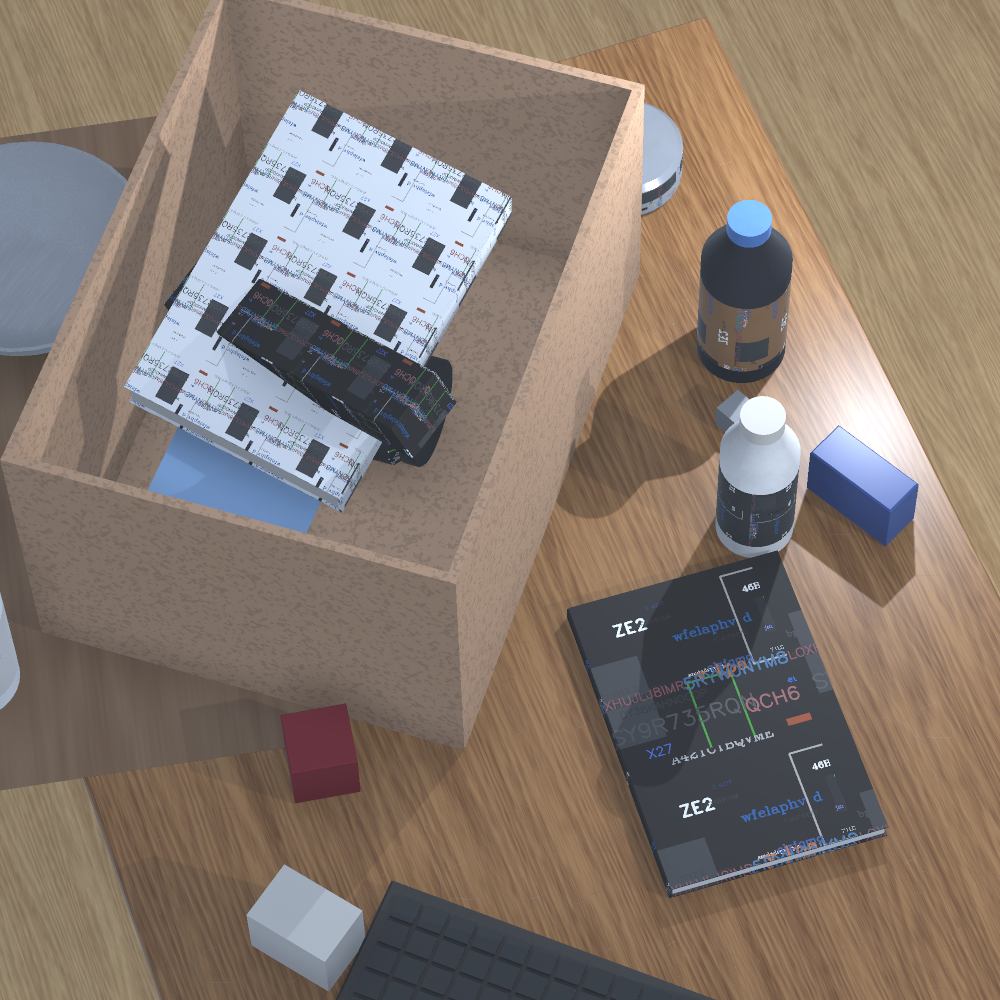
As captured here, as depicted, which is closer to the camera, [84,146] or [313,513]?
[313,513]

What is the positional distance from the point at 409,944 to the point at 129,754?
0.239 metres

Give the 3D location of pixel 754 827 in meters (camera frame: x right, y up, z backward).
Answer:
(0.165, -0.212, -2.496)

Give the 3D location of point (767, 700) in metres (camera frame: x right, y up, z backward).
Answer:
(0.177, -0.133, -2.544)

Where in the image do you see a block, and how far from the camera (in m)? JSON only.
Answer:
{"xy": [306, 927], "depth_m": 2.428}

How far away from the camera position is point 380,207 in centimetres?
250.4

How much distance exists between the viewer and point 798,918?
8.122 feet

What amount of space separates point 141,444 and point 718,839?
0.499 meters

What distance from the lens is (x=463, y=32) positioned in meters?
3.611

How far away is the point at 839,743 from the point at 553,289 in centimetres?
41.3

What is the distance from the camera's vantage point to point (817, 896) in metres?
2.483

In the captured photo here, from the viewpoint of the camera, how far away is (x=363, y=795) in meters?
2.526

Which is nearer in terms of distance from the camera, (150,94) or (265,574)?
(265,574)

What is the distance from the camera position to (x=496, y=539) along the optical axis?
2.452m

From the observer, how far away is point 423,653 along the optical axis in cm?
244.5

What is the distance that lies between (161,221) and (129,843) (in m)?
0.420

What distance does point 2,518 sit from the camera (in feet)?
8.664

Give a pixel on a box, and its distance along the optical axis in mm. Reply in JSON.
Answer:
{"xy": [338, 367], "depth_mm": 2434}
